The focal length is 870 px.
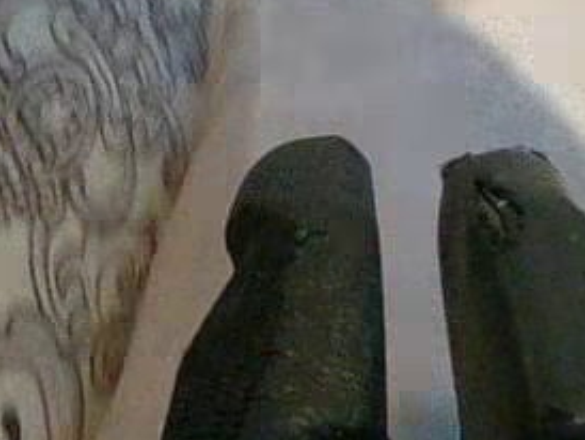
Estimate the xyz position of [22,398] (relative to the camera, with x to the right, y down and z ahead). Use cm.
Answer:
(-5.5, 3.6, 18.6)

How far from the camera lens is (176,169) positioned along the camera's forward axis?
0.868 ft

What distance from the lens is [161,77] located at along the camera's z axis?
0.26 meters

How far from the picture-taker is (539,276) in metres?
0.07

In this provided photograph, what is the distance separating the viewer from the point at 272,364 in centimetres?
6.7

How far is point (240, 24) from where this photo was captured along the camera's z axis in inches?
11.85

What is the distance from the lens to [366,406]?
0.07 metres

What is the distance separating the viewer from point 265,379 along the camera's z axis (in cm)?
6.6

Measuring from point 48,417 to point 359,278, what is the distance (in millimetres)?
137

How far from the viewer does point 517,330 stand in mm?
67

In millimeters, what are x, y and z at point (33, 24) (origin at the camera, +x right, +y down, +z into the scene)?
(-61, -46, 206)

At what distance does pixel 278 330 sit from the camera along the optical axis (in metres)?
0.07

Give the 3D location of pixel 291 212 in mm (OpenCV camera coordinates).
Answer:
(0, -1, 81)

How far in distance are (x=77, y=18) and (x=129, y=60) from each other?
0.082 ft
